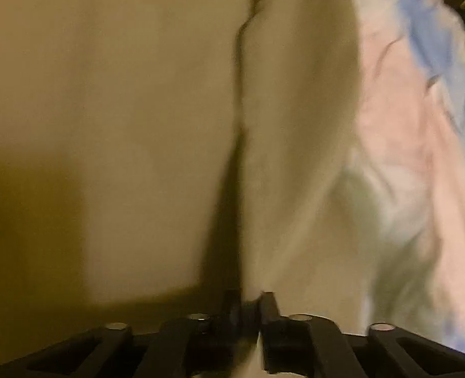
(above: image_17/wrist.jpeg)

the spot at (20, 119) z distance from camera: 12.3cm.
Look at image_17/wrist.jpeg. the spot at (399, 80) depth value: 37.7cm.
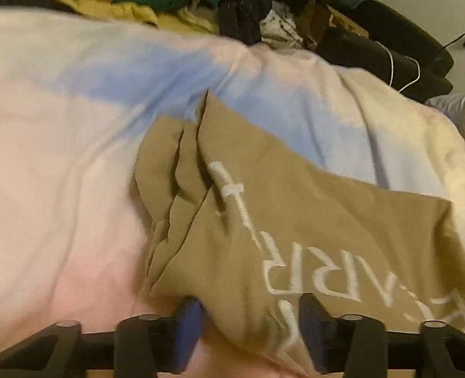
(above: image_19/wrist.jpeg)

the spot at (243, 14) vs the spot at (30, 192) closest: The spot at (30, 192).
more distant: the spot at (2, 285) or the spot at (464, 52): The spot at (464, 52).
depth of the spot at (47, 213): 21.4cm.
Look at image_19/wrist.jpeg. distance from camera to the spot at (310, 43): 120.2cm.
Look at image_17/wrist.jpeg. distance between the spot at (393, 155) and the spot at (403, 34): 21.6cm.
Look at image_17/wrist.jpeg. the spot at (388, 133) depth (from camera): 32.6cm.
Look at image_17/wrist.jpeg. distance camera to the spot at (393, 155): 32.2cm.
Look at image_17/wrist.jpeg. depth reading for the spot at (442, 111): 44.8cm.
